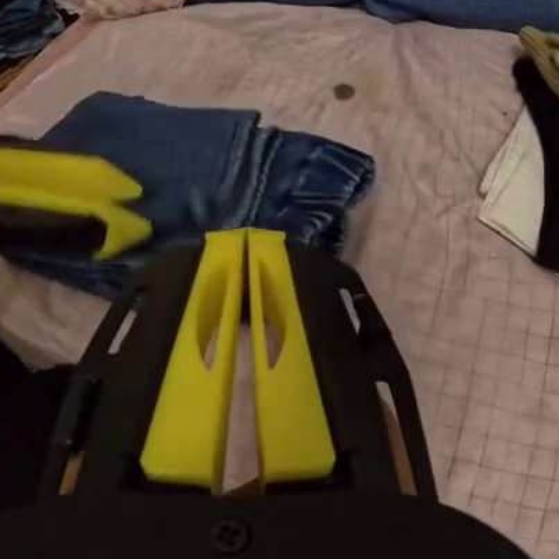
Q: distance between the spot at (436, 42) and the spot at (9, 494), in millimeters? About 1154 mm
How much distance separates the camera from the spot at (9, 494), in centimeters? About 35.3 cm
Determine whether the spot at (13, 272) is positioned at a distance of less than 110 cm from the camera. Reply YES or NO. YES
